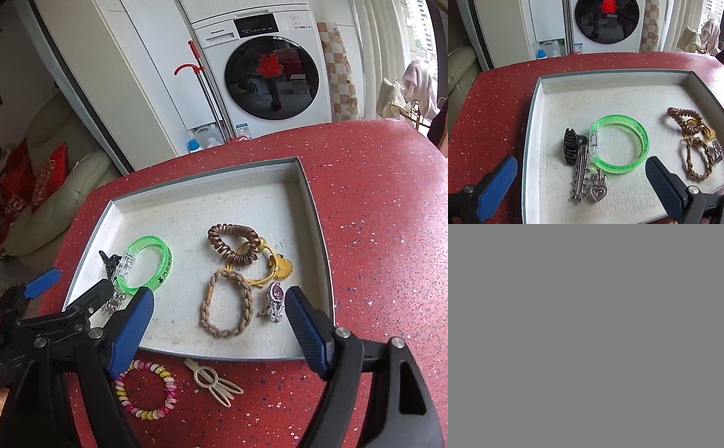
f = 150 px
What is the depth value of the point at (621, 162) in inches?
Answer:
6.6 inches
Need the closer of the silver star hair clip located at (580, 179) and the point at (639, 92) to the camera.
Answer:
the silver star hair clip located at (580, 179)
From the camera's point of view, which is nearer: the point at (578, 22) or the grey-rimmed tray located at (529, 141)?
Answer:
the grey-rimmed tray located at (529, 141)
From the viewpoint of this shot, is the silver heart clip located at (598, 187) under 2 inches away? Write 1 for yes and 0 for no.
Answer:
0
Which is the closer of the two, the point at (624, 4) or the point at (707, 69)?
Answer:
the point at (707, 69)
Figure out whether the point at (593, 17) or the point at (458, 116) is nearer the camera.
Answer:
the point at (458, 116)
